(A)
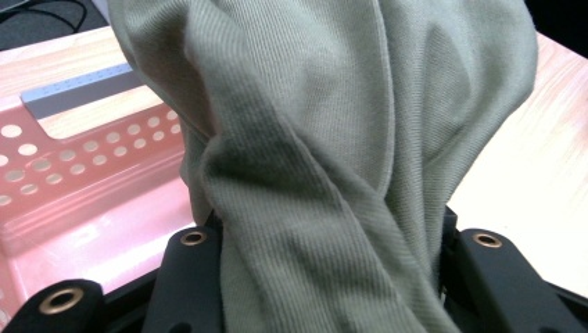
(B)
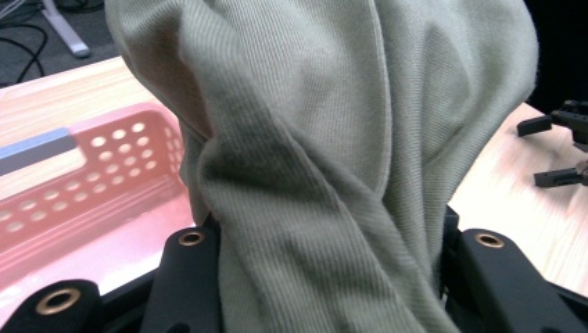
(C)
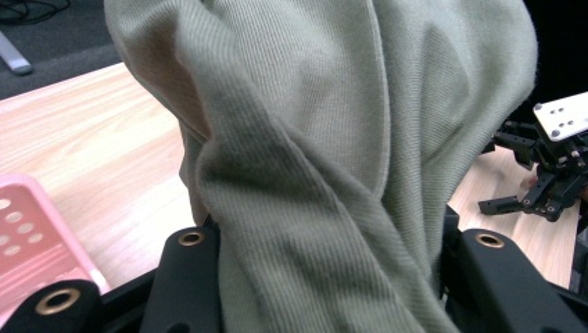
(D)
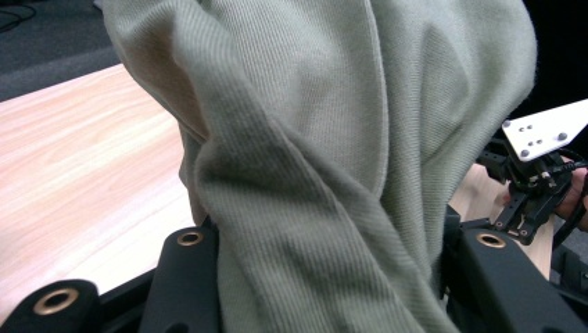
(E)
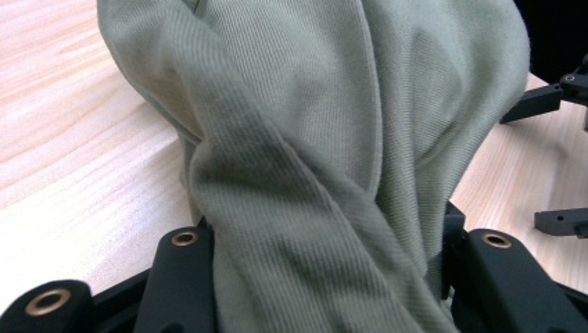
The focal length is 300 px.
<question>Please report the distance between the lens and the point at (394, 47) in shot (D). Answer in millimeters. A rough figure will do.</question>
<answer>71</answer>
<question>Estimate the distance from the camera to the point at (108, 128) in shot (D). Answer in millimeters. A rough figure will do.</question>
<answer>351</answer>
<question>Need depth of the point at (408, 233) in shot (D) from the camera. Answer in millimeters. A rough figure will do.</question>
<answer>67</answer>
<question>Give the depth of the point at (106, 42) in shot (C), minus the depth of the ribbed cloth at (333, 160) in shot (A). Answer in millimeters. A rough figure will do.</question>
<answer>1542</answer>
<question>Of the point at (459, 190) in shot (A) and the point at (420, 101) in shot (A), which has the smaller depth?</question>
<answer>point at (420, 101) in shot (A)</answer>
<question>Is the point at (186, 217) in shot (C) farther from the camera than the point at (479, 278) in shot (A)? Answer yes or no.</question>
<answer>yes</answer>
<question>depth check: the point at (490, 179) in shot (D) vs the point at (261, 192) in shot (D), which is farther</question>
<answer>point at (490, 179) in shot (D)</answer>
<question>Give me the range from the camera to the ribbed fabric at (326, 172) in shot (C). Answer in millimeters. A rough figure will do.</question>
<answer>62</answer>
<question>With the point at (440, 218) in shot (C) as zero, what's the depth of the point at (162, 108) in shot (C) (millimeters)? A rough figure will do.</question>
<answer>308</answer>
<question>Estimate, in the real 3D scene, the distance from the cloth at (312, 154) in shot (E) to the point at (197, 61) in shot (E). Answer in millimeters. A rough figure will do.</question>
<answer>30</answer>
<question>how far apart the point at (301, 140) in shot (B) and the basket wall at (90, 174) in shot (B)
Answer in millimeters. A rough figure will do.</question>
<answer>248</answer>
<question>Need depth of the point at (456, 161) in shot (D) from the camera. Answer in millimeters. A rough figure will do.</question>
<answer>73</answer>
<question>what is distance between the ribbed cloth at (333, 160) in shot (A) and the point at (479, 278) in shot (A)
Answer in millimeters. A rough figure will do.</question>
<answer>38</answer>
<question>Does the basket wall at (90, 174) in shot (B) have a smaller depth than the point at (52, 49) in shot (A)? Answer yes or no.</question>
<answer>yes</answer>
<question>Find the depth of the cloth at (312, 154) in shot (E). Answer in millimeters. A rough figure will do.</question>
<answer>62</answer>
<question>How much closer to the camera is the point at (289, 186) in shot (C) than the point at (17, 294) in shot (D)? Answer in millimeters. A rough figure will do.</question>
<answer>169</answer>
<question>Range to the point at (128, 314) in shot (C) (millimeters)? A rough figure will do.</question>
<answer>67</answer>
